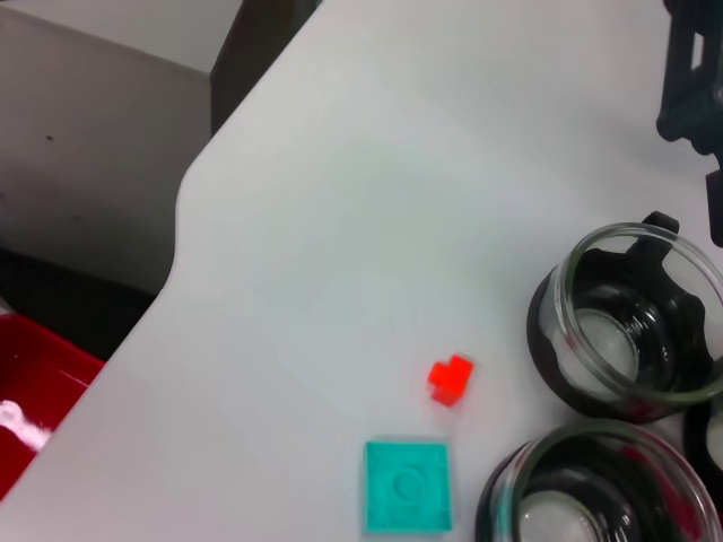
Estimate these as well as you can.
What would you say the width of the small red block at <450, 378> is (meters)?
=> Approximately 0.016 m.
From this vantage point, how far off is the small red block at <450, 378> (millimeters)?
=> Its depth is about 273 mm.
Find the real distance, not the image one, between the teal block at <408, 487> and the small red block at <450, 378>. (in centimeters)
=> Approximately 4.5 cm.
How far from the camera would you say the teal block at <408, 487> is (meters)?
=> Estimated at 0.258 m.
